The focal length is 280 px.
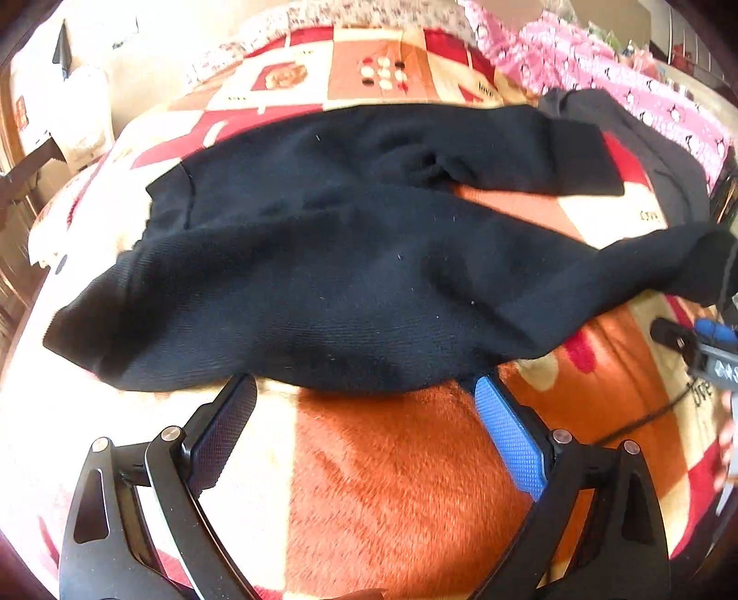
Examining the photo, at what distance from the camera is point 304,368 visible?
12.4 centimetres

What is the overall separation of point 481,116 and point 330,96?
0.375m

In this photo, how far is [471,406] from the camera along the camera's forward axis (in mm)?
119

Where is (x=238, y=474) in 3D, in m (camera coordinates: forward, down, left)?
(0.096, 0.074, 0.054)

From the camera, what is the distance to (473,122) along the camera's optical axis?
23.5 cm

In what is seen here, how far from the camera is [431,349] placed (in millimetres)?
122

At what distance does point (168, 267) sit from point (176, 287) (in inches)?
0.55

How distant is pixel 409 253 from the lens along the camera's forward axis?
149 millimetres

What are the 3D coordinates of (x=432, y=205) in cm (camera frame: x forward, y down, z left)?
(16.6, -6.0, -4.2)

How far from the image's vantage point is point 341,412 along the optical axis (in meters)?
0.118

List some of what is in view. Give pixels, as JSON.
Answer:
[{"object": "patchwork blanket", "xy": [392, 484]}]

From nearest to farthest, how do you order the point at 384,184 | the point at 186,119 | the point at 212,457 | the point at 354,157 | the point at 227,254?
the point at 212,457 < the point at 227,254 < the point at 384,184 < the point at 354,157 < the point at 186,119

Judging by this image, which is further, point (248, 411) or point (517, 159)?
point (517, 159)

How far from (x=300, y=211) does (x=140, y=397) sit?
0.149 metres

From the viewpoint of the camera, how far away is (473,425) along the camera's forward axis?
0.375ft

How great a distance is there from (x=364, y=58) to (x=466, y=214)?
2.195 feet

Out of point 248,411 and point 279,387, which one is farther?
point 279,387

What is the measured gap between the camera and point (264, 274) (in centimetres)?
14.5
